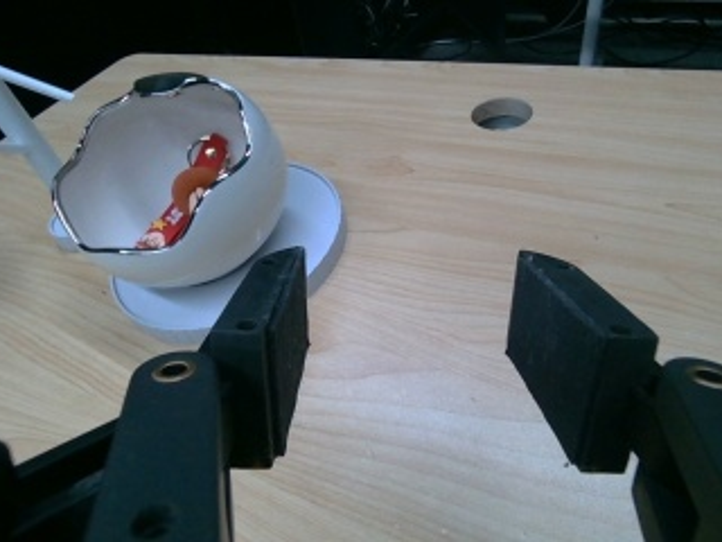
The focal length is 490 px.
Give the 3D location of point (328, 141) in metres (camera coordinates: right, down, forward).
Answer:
(-0.028, -0.113, 0.429)

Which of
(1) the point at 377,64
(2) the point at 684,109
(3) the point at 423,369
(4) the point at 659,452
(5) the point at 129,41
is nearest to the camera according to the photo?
(4) the point at 659,452

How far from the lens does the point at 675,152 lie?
0.332 metres

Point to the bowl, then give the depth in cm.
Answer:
[231,213], 26.3 cm

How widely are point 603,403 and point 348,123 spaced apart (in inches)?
15.77

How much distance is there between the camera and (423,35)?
1779 mm

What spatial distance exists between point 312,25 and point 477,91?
1.080 metres

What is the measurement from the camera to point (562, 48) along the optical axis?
167.5cm

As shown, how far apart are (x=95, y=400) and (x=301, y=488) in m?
0.143

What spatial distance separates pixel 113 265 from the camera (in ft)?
0.884

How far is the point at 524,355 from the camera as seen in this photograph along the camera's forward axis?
0.098m

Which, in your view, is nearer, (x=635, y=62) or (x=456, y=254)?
(x=456, y=254)

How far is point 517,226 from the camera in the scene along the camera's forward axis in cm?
31.3

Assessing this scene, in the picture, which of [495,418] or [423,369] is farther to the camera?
[423,369]

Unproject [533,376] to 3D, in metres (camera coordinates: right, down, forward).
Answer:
(0.034, 0.020, 0.094)

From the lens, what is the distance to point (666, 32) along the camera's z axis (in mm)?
1650

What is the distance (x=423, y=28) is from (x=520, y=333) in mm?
1890

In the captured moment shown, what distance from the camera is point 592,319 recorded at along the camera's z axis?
7.5cm
